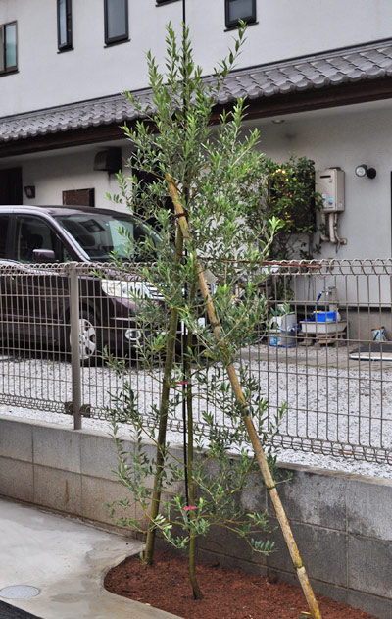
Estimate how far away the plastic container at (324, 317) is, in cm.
373.3
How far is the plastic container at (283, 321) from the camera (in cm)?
373.4
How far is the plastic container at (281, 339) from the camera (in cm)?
391.8
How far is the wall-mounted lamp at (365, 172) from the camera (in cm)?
1075.8
